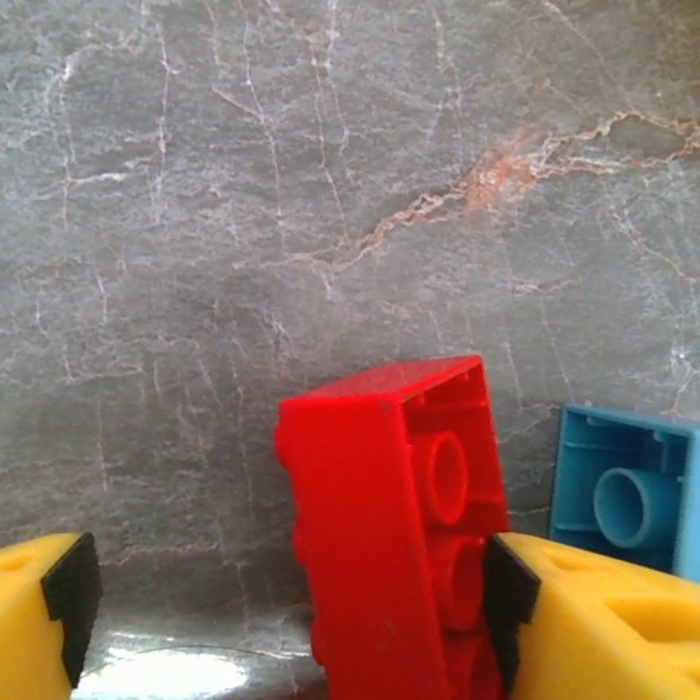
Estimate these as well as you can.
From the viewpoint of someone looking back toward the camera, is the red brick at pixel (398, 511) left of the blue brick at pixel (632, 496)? No.
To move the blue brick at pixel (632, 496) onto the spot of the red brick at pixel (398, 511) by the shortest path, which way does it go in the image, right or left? Left.
